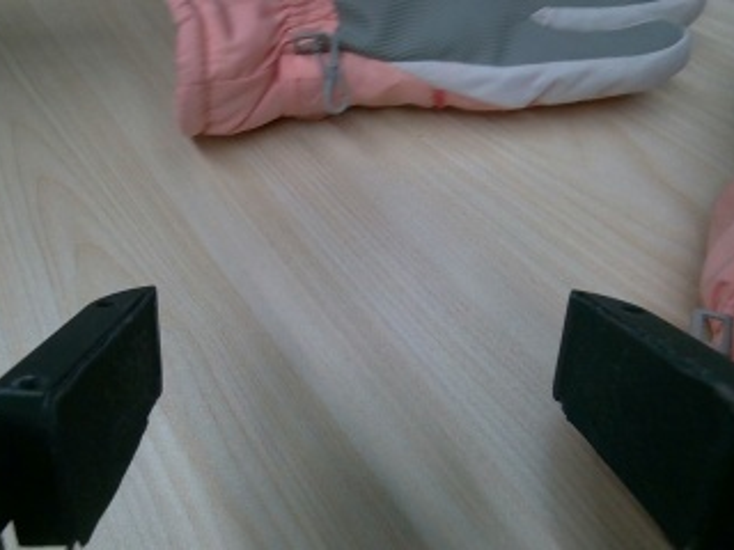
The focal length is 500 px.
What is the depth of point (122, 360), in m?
0.082
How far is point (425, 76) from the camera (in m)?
0.183
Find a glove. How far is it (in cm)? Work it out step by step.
Position in the image: (280, 58)
Edge pixels: (177, 67), (680, 67)
Apparent span = 680 − 177 = 503 px
Actual span ≈ 18.2 cm
Distance = focal length × actual span ÷ apparent span = 500 × 18.2 ÷ 503 = 18.1 cm
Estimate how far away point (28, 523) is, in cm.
6.6
